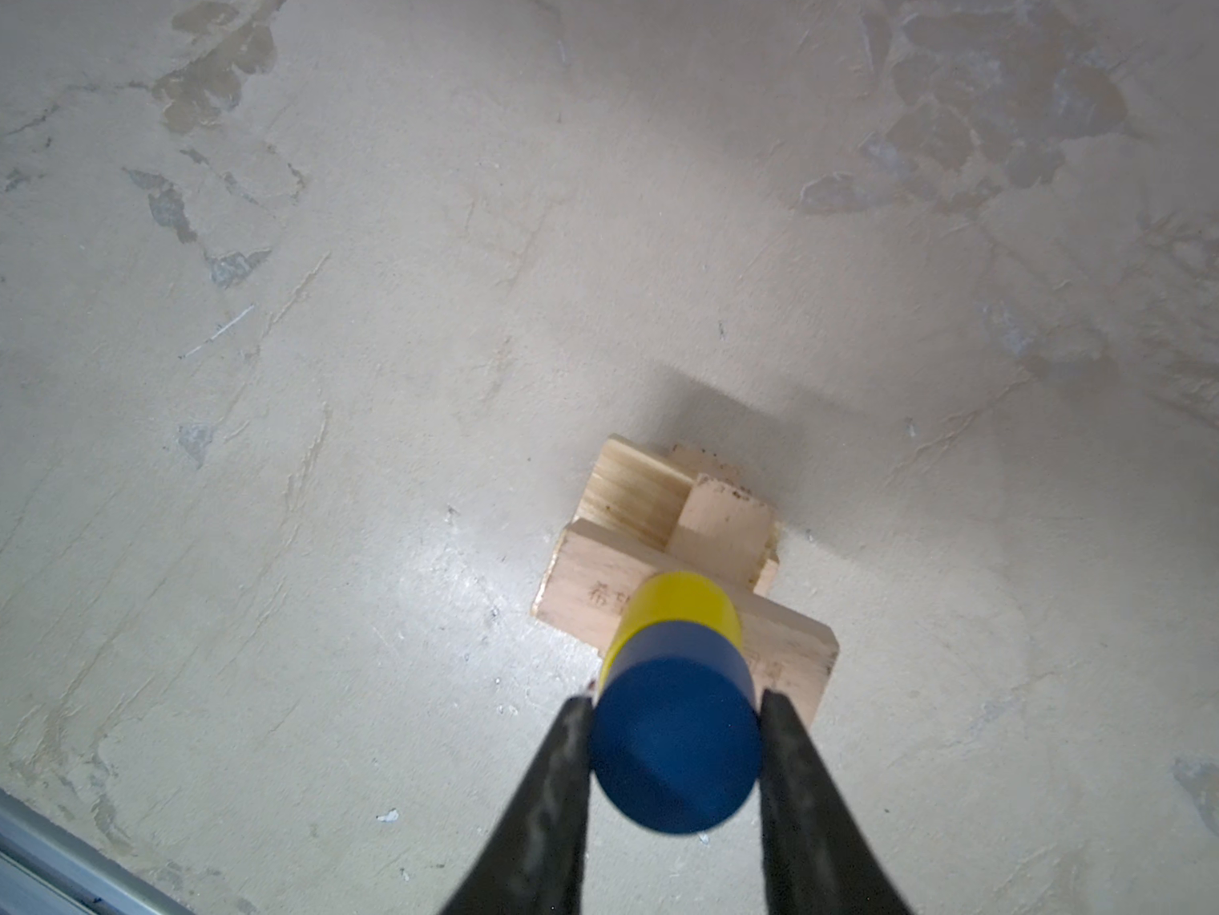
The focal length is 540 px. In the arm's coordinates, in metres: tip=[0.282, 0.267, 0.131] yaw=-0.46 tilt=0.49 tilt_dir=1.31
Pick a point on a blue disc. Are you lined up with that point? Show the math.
Blue disc: pixel (676, 752)
Going straight down, the gripper lands at: (669, 736)
Offset right in the image: about 0.000 m
Offset up in the image: about -0.001 m
Image right, in the arm's axes = (cos(yaw), sin(yaw)) = (cos(-0.46), sin(-0.46)) = (0.896, -0.444)
Image up, in the arm's axes = (-sin(yaw), cos(yaw)) = (0.444, 0.896)
Move = offset right * image right + offset up * image up = 0.000 * (0.896, -0.444) + (-0.001) * (0.444, 0.896) = (0.000, -0.001) m
Target = tip + move = (0.282, 0.267) + (0.000, -0.001) = (0.282, 0.266) m
Distance to move = sqrt(0.000^2 + (-0.001)^2) = 0.001 m
Lined up (within 0.02 m)? 0.001 < 0.02, so yes
